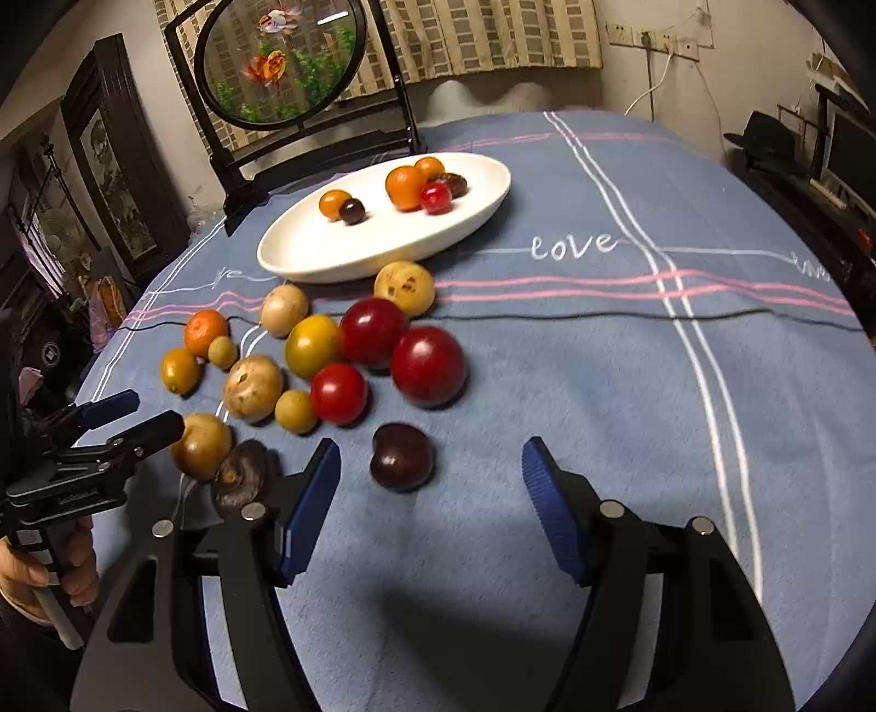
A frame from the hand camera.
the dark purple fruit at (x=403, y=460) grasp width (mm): 26
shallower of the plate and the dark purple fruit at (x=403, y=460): dark purple fruit
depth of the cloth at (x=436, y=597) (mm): 110
